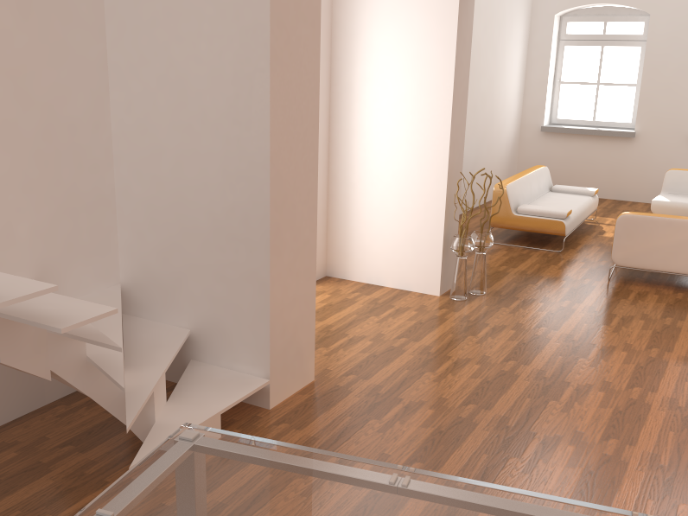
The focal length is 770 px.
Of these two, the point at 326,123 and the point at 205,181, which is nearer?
the point at 205,181

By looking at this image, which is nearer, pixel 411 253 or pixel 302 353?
pixel 302 353

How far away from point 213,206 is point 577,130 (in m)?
8.47

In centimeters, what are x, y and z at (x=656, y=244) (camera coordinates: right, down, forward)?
(278, -12, 691)

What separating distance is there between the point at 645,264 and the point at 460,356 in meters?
2.65

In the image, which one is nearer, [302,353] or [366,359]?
[302,353]

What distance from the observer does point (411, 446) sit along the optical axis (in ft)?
13.2

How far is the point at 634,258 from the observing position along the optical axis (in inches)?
276

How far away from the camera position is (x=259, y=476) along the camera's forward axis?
7.45 ft

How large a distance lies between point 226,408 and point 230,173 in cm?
126

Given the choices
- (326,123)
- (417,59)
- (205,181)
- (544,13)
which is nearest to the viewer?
(205,181)

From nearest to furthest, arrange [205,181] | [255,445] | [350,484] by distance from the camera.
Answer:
[350,484], [255,445], [205,181]

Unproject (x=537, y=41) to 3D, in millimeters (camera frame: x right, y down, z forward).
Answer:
(2859, -3211, 11554)

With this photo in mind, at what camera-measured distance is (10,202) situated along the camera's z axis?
13.0 feet

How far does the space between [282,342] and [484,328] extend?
2.02 metres

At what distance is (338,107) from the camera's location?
668cm

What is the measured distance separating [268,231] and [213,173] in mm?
456

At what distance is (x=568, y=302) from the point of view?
6513 mm

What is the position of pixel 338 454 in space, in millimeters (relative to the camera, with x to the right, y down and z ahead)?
(-18, 624, 2417)

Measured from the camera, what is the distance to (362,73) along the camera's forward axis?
6.50m

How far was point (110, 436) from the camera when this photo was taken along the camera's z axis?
4.01 metres

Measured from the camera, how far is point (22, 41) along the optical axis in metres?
3.89

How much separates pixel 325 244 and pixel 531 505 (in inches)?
195
